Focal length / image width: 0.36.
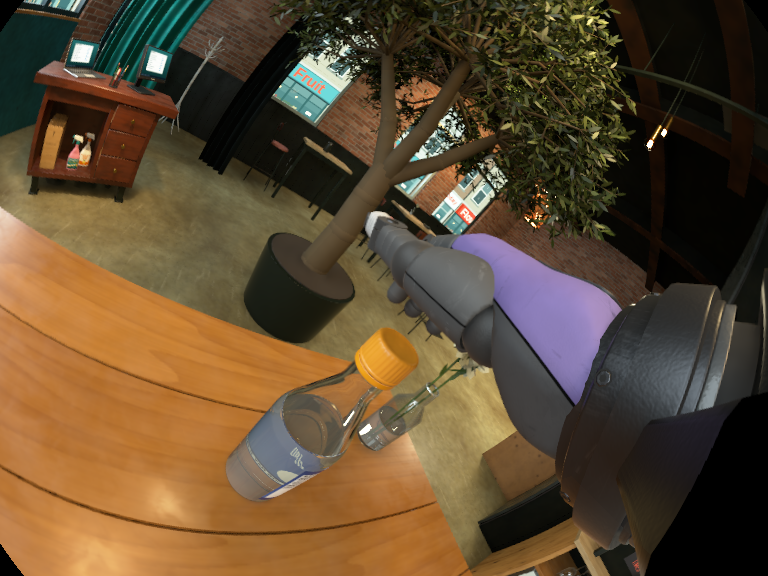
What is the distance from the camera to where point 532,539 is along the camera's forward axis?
1165 mm

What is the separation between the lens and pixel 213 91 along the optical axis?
3.311 metres

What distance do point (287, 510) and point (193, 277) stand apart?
1.987 m

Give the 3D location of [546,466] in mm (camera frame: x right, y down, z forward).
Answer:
(1535, 1686, 1930)

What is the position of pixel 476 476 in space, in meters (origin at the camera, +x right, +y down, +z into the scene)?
(0.869, 1.771, 2.095)

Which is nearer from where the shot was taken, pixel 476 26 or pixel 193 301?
pixel 476 26

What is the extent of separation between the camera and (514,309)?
0.067 m

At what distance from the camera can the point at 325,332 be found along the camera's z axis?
240.6 cm

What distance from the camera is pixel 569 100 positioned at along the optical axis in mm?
1050

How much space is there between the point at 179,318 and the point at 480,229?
302.82 inches

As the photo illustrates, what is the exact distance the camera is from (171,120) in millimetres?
3284

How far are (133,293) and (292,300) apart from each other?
150.6 centimetres

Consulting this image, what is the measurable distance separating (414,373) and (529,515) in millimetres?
1881

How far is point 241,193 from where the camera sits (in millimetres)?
3333

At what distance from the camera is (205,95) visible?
3.294 m

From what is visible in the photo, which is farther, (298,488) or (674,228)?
(674,228)

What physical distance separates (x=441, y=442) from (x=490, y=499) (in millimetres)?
780

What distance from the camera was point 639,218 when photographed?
3066mm

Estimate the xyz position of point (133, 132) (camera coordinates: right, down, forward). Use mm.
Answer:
(-1814, -1126, 1195)

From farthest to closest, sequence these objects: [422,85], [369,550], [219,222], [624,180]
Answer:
1. [422,85]
2. [624,180]
3. [219,222]
4. [369,550]

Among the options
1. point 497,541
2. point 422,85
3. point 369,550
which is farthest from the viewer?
point 422,85

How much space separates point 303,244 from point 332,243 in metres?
0.435

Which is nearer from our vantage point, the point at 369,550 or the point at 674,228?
the point at 369,550
